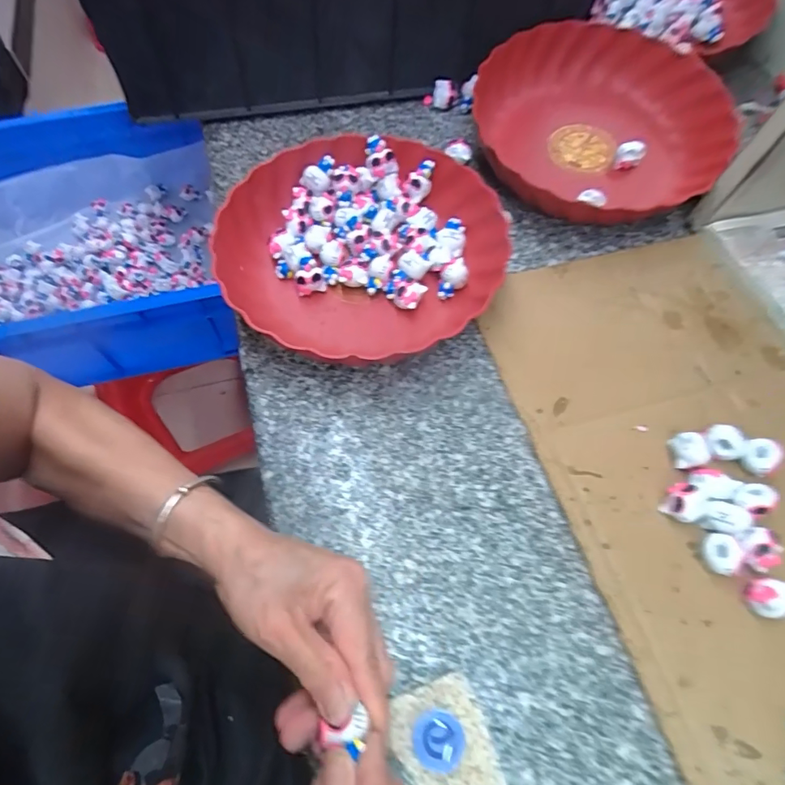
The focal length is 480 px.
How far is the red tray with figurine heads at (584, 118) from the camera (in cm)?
47.3
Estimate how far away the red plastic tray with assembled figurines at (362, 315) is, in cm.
42.6
